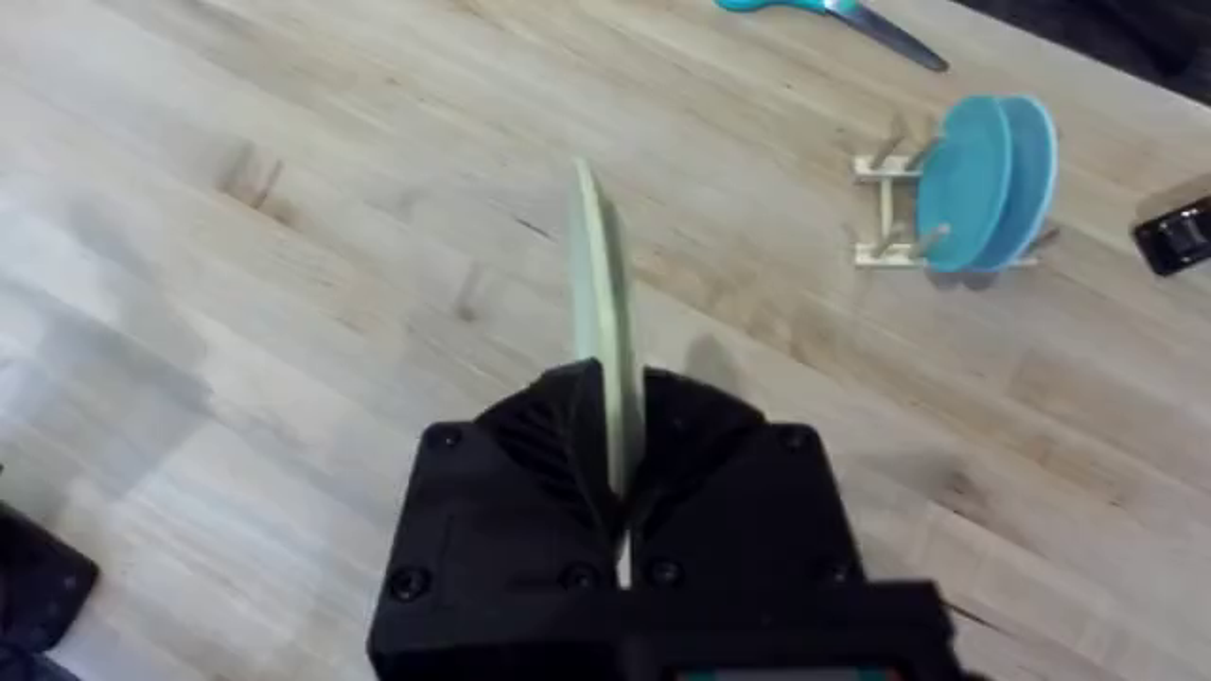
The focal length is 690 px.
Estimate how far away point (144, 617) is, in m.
0.51
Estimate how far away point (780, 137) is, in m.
0.54
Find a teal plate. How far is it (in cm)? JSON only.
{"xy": [965, 171], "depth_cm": 44.7}
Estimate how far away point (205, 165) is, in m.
0.57
